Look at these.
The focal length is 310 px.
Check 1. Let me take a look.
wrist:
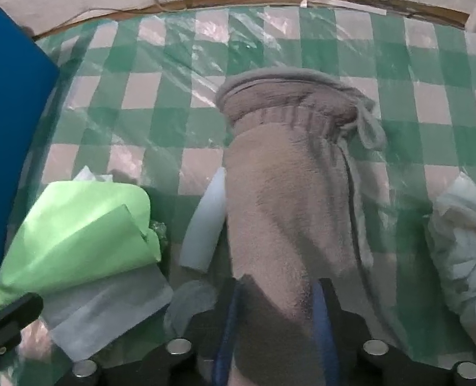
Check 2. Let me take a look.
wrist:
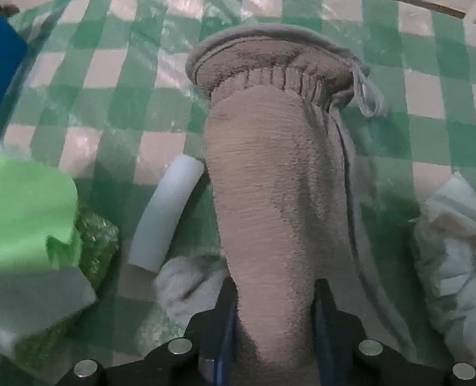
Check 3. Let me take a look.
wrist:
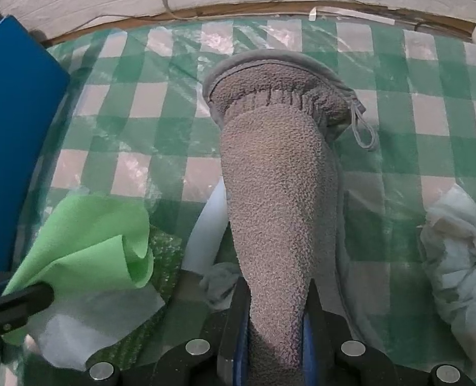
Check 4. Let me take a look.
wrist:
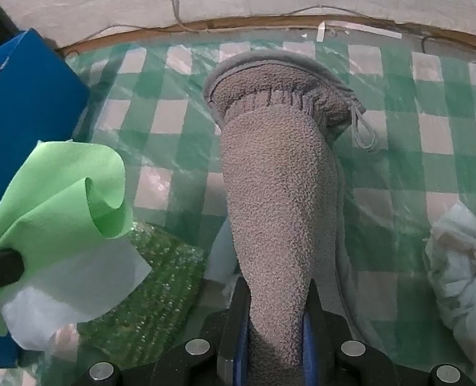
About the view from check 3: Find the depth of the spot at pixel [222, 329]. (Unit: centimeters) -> 8.6 centimeters
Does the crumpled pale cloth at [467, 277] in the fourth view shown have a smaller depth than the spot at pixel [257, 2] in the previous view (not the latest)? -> Yep
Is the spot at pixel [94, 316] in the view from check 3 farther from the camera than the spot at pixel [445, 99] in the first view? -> Nope
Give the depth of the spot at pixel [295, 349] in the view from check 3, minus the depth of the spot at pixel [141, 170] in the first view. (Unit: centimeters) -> -13.4 centimeters
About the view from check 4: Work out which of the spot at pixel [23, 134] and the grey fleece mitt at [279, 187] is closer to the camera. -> The grey fleece mitt at [279, 187]
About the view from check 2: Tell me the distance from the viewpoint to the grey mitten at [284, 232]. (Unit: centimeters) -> 10.3 centimeters
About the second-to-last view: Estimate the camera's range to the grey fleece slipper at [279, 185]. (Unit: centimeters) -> 11.2 centimeters
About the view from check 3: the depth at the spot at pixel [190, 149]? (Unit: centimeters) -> 23.6 centimeters
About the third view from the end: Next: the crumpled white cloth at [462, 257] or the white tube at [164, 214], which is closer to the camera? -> The crumpled white cloth
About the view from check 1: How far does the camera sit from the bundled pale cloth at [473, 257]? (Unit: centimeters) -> 13.2 centimeters
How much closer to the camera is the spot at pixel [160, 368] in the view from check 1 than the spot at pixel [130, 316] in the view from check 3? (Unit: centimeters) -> 11.0 centimeters
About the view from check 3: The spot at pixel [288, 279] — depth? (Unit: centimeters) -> 9.5 centimeters
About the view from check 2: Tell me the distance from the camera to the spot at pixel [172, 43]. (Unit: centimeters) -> 20.8 centimeters
